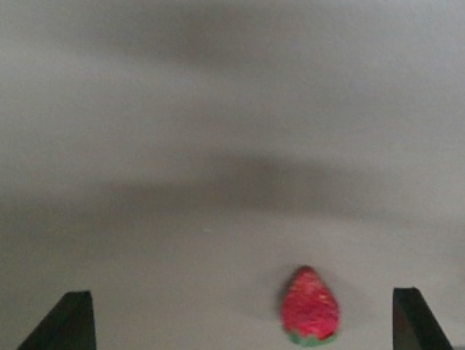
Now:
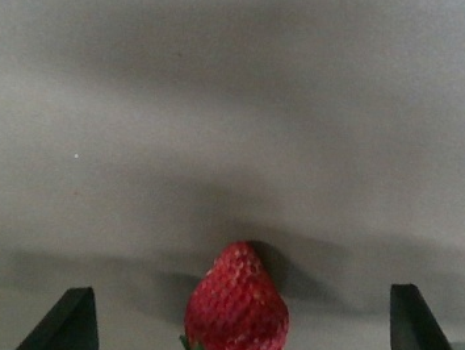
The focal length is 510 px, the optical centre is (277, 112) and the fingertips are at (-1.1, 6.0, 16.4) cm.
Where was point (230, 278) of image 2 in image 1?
[307, 291]
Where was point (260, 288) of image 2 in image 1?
[324, 295]
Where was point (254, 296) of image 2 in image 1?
[322, 300]
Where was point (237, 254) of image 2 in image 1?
[307, 276]
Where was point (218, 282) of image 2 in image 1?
[301, 294]
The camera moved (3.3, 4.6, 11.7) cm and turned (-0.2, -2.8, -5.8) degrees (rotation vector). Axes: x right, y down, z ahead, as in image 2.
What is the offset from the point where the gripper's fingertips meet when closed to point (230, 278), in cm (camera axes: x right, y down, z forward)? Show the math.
In image 1: (307, 291)
Lens distortion: small
Corrected for the turn = (307, 291) rotated by (0.2, 2.8, 5.8) degrees = (314, 293)
Disparity in x = 314 - 230 = 84 px
Pixels from centre = 314 - 277 = 37 px
Depth = (focal length × move right - pixels from centre × move ahead) / disparity = (510 × 3.3 - 37 × 11.7) / 84 = (1683 - 432.9) / 84 = 1250.1 / 84 = 14.9 cm
Right of the camera = (x - centre x) × depth / focal length = (230 - 277) × 14.9 / 510 = -1.4 cm
Down from the camera = (y - centre y) × depth / focal length = (278 - 112) × 14.9 / 510 = 4.8 cm
Offset = (right, down, depth) - fingertips = (-1.4, 4.8, 14.9) - (-1.1, 6.0, 16.4) = (-0.3, -1.2, -1.5) cm
Between the fingers? maybe
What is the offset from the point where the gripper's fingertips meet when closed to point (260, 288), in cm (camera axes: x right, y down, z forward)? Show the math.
In image 1: (324, 295)
Lens distortion: small
Corrected for the turn = (324, 295) rotated by (0.2, 2.8, 5.8) degrees = (330, 299)
Disparity in x = 330 - 260 = 70 px
Pixels from centre = 330 - 277 = 53 px
Depth = (focal length × move right - pixels from centre × move ahead) / disparity = (510 × 3.3 - 53 × 11.7) / 70 = (1683 - 620.1) / 70 = 1062.9 / 70 = 15.2 cm
Right of the camera = (x - centre x) × depth / focal length = (260 - 277) × 15.2 / 510 = -0.5 cm
Down from the camera = (y - centre y) × depth / focal length = (288 - 112) × 15.2 / 510 = 5.2 cm
Offset = (right, down, depth) - fingertips = (-0.5, 5.2, 15.2) - (-1.1, 6.0, 16.4) = (0.6, -0.8, -1.2) cm
Between the fingers? yes
